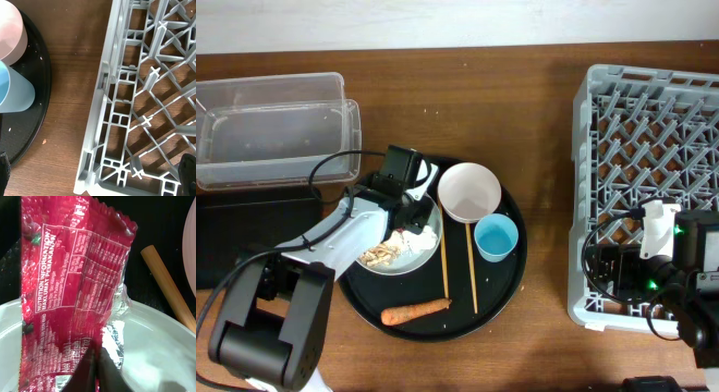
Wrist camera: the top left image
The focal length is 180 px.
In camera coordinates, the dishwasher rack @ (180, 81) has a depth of 27 cm.
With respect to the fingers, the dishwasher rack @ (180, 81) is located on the right.
